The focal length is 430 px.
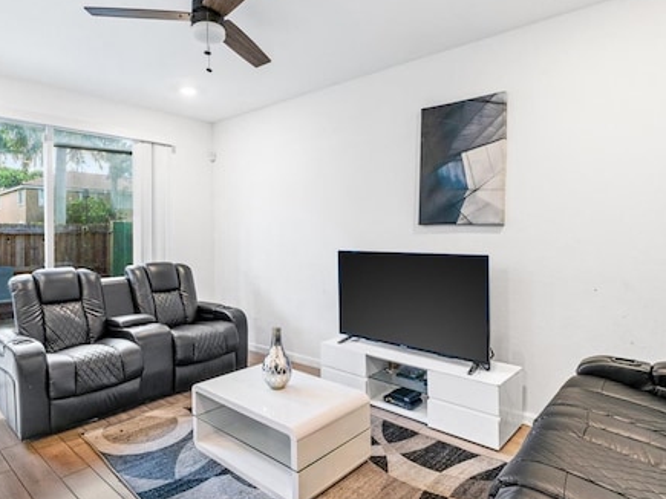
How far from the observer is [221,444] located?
2434 mm

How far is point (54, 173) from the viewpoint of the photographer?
3.70 meters

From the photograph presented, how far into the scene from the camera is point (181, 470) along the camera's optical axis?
90.4 inches

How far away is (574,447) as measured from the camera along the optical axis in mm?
1647

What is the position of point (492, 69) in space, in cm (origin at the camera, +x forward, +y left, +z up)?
(301, -107, 123)

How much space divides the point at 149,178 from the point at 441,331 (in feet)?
10.6

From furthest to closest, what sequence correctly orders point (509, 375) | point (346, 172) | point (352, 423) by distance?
point (346, 172), point (509, 375), point (352, 423)

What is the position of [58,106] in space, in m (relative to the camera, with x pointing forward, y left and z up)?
(3.60, 2.50, 1.30)

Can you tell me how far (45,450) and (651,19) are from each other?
4.22 meters

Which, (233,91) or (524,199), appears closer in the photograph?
(524,199)

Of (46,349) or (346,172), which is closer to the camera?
(46,349)

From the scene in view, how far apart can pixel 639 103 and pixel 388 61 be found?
5.36 feet

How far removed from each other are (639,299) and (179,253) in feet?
13.1

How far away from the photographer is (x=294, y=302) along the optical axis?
427 centimetres

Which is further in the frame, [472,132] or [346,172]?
[346,172]

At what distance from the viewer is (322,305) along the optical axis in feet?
13.3

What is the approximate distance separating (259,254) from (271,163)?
3.23ft

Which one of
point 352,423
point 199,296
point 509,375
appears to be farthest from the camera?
point 199,296

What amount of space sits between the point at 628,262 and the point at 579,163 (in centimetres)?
63

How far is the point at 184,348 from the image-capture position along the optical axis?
10.7ft

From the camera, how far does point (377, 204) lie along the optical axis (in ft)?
11.9

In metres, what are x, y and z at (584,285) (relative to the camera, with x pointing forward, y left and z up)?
(2.77, -1.48, -0.21)

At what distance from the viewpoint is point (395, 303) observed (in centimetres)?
325
